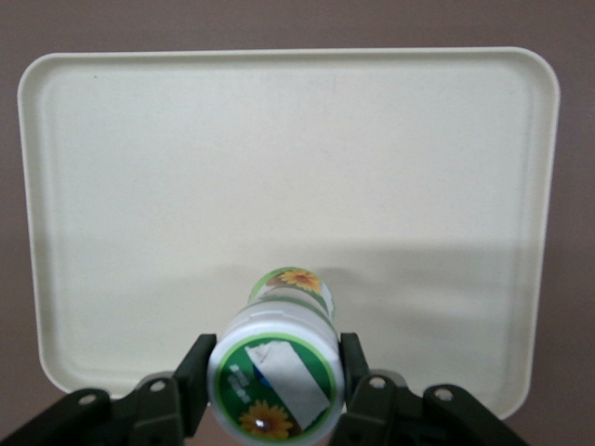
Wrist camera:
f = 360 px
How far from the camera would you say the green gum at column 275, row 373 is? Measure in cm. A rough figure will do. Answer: approximately 13 cm
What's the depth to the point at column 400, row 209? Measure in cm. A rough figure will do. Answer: approximately 26 cm
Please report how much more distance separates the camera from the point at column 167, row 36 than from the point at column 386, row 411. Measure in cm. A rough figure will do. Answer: approximately 17 cm
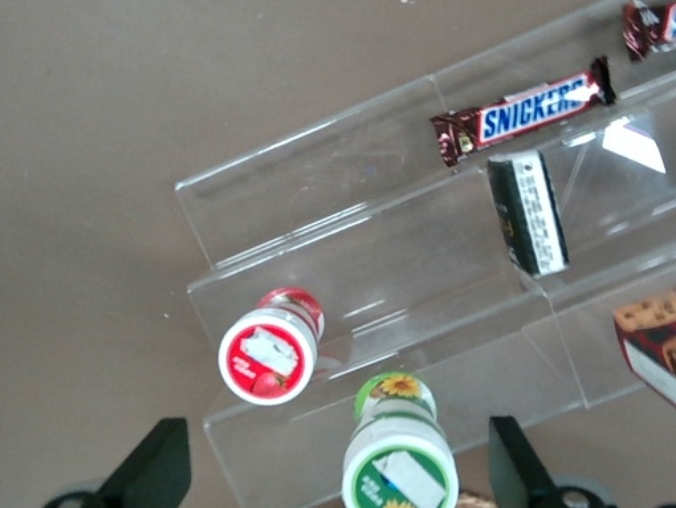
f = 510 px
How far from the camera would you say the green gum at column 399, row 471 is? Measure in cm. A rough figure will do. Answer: approximately 23 cm
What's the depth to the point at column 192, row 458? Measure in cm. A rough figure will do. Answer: approximately 50 cm
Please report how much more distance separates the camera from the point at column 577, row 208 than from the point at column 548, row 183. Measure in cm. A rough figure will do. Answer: approximately 12 cm
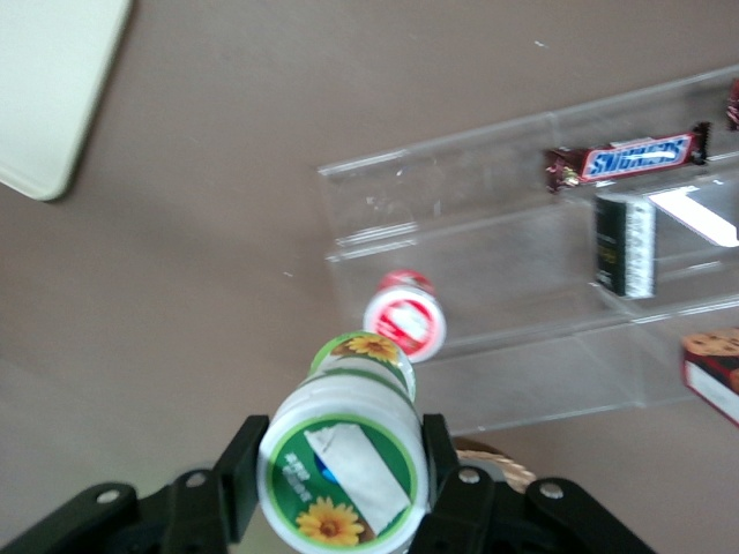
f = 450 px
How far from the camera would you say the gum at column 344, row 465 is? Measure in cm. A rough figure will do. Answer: approximately 13 cm
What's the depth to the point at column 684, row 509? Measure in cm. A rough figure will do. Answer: approximately 52 cm
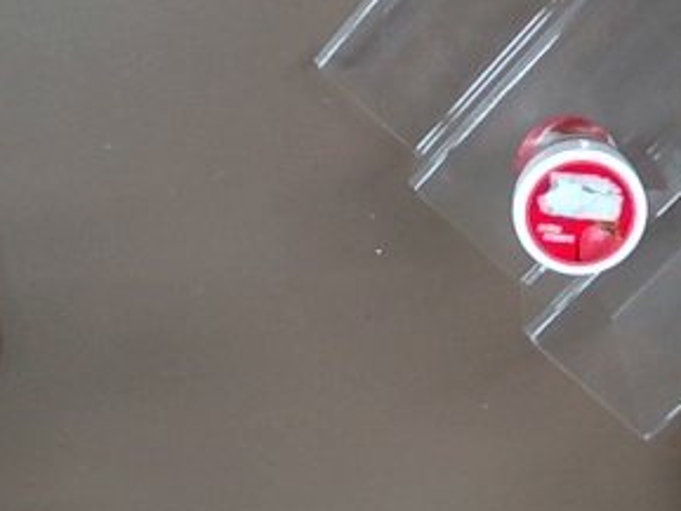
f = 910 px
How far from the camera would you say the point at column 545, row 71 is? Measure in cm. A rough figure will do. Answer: approximately 43 cm
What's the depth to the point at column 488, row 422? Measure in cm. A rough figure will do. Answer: approximately 59 cm
